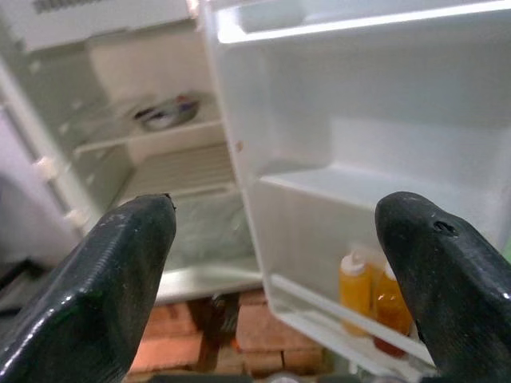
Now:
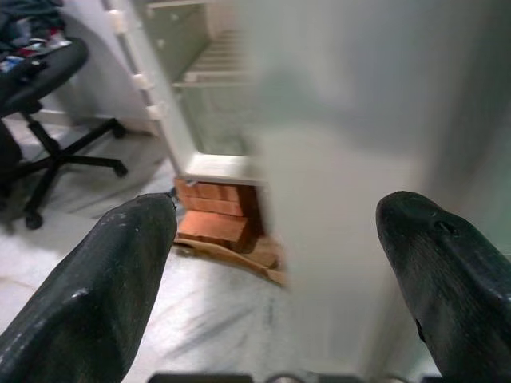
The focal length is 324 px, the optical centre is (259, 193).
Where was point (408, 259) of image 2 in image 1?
on the gripper
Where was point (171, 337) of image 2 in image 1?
out of view
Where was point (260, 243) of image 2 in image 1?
[221, 356]
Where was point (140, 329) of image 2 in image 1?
on the gripper
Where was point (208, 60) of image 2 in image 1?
[139, 186]
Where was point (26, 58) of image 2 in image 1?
out of view
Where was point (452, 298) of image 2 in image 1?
on the gripper
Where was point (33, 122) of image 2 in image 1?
out of view
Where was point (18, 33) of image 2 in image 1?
out of view
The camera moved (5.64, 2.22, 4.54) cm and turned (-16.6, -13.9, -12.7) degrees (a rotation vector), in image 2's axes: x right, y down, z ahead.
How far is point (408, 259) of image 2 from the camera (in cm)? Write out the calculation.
Match in image 1: it moves with the camera, so can't triangulate
Estimated depth ≈ 8.3 cm
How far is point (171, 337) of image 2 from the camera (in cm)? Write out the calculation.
Match in image 1: out of view, so can't triangulate
Estimated depth ≈ 84.6 cm
